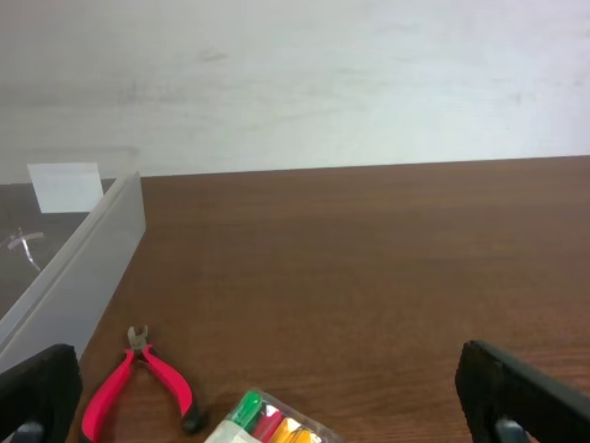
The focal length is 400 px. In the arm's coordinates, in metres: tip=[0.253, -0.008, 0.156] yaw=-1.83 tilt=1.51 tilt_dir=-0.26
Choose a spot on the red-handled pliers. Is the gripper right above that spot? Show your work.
Red-handled pliers: at (140, 352)
Spot straight below the gripper: below the image
Error right in the image ≈ -0.106 m
Error up in the image ≈ 0.154 m
Image right, in the arm's axes = (cos(yaw), sin(yaw)) = (cos(-1.83), sin(-1.83)) = (-0.256, -0.967)
Image up, in the arm's axes = (-sin(yaw), cos(yaw)) = (0.967, -0.256)
Move = error right × image right + error up × image up = -0.106 × (-0.256, -0.967) + 0.154 × (0.967, -0.256) = (0.176, 0.063) m
New position = tip + move = (0.253, -0.008) + (0.176, 0.063) = (0.429, 0.055) m
Distance to move = √(0.176² + 0.063²) = 0.187 m
Lined up (within 0.02 m)? 0.187 ≥ 0.02, so no
